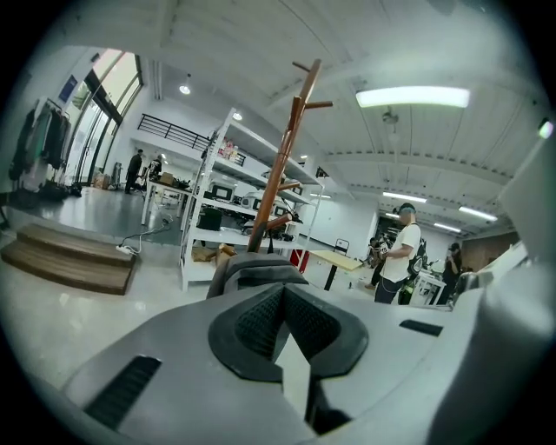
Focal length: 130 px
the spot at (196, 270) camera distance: 4 ft
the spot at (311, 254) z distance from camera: 6 ft
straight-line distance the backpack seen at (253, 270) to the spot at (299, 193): 7 ft
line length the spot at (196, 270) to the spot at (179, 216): 8 ft
